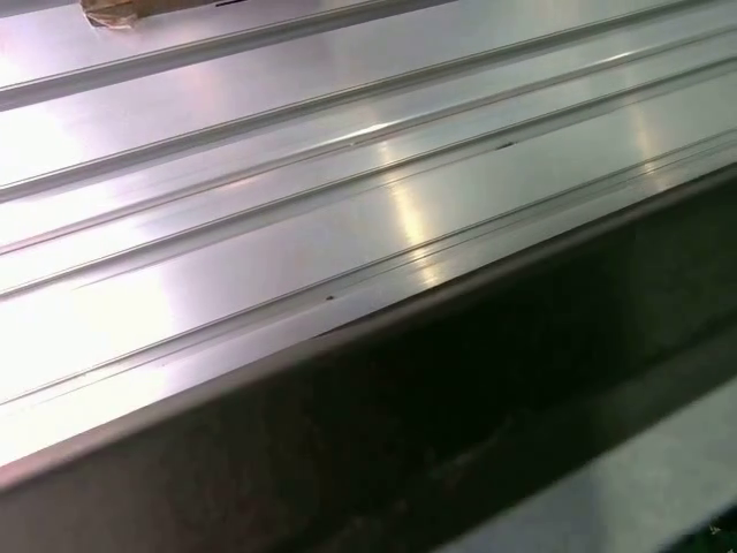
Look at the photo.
Seen from the camera, pixel (x=103, y=149) lies at a depth of 18 cm.
The distance between the camera and pixel (x=134, y=260) comes out to 18 cm.
The depth of pixel (x=241, y=313) is 19 cm.
Judging by eye, pixel (x=233, y=296) is 19 cm from the camera.
Pixel (x=118, y=217) has a depth from the camera of 18 cm.
